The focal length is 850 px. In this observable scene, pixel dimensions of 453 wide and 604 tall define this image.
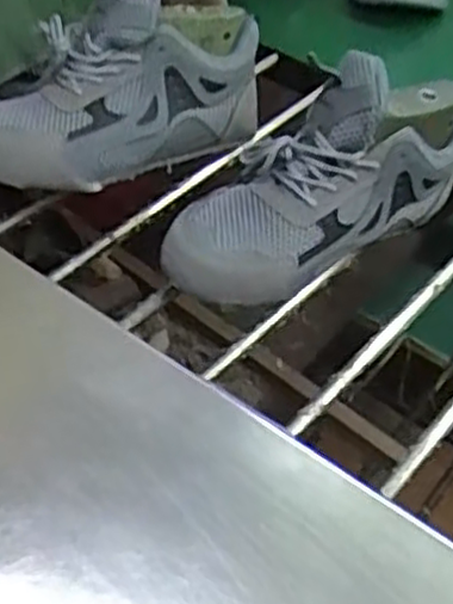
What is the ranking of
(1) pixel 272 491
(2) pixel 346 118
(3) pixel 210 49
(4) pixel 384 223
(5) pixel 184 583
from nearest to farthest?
(5) pixel 184 583, (1) pixel 272 491, (2) pixel 346 118, (4) pixel 384 223, (3) pixel 210 49

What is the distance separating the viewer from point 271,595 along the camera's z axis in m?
0.433

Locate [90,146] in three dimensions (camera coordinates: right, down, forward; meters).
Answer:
(-0.105, -0.119, 0.658)

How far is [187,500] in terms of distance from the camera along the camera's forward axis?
1.527 feet

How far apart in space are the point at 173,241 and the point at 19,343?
13.4 centimetres

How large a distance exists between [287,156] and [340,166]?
3.7 cm

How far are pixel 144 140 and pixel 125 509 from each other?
332mm

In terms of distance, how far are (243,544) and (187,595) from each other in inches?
1.68

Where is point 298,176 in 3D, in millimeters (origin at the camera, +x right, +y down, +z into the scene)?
(50, -88, 613)

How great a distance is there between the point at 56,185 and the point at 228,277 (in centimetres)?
16.6

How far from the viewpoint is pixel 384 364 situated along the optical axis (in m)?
1.038

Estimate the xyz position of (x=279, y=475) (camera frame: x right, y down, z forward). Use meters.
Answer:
(0.030, 0.099, 0.484)

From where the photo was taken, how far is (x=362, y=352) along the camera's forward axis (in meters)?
0.608

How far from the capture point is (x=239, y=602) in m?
0.427

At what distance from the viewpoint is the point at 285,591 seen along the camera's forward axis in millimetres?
436

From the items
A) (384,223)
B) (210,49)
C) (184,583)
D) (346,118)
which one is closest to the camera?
(184,583)

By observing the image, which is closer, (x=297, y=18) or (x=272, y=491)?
(x=272, y=491)

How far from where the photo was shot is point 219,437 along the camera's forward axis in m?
0.499

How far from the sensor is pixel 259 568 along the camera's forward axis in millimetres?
442

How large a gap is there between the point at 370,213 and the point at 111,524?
0.311m

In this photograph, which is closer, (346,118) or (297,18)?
(346,118)

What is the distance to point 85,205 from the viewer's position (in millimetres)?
954
